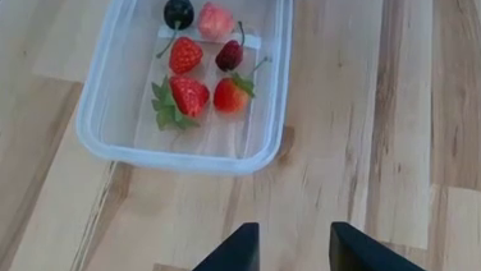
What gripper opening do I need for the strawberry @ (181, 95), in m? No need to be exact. 0.04 meters
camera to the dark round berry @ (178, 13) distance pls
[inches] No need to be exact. 13 inches
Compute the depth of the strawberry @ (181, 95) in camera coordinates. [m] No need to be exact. 0.30 meters
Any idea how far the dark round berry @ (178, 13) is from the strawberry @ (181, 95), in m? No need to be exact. 0.07 meters
